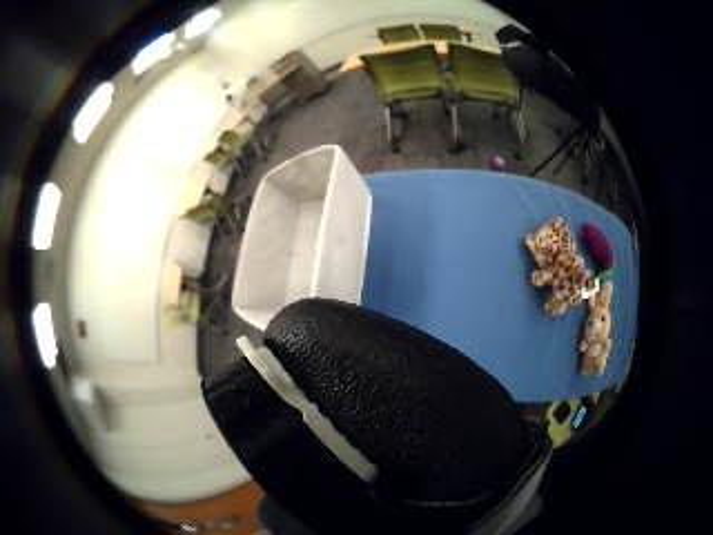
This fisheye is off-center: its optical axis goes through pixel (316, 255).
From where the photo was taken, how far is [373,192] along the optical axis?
1.325 ft
